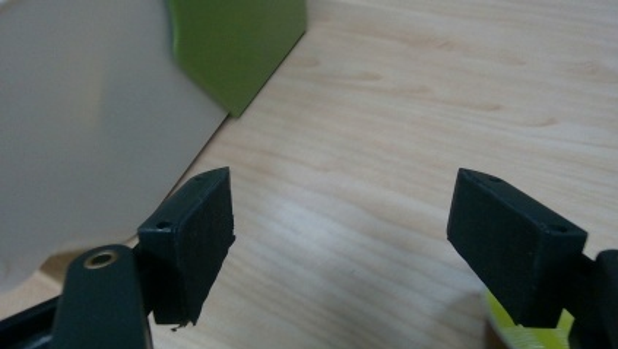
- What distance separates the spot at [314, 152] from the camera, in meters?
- ~0.197 m
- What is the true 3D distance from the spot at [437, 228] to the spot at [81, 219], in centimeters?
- ~16.5 cm
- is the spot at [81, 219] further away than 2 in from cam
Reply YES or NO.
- YES
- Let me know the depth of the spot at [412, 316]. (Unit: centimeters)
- ~14.0 cm
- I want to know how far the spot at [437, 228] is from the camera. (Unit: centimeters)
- ~16.4 cm
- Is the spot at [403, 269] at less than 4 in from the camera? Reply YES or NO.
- NO
